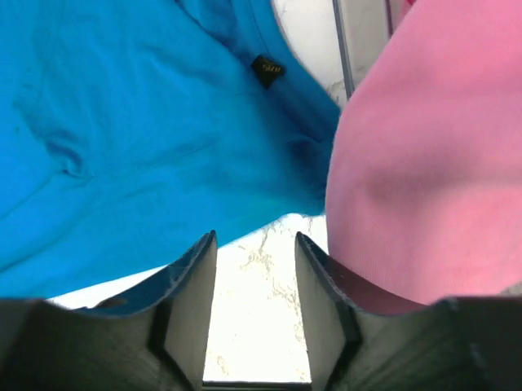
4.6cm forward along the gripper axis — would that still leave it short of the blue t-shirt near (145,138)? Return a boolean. True
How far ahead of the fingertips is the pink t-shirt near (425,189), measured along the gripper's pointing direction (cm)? 0.5
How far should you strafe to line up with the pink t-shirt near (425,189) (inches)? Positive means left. -2.8
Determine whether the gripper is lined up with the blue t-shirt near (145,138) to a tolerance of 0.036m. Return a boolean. False
